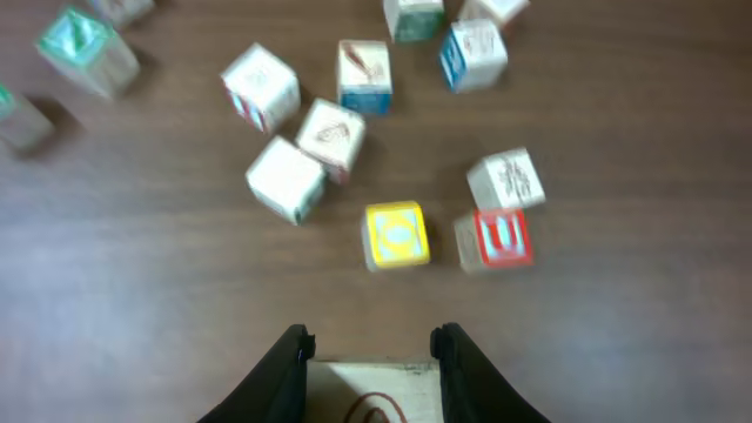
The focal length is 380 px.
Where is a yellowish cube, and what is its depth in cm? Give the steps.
Position in the image: (395, 240)
Edges: (391, 204), (399, 266)
Span in the image = sqrt((399 - 391)^2 + (266 - 204)^2) = 63 px
Real span: about 3.3 cm
Depth = focal length * real span / span in the image = 380 * 3.3 / 63 = 19.9 cm
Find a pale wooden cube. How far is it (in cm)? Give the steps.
Position in the image: (262, 84)
Edges: (235, 61), (290, 116)
Span in the image = sqrt((290 - 235)^2 + (116 - 61)^2) = 78 px
Real span: about 4.3 cm
Depth = focal length * real span / span in the image = 380 * 4.3 / 78 = 20.9 cm
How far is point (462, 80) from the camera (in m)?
0.25
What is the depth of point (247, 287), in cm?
21.2
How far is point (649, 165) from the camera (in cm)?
27.1
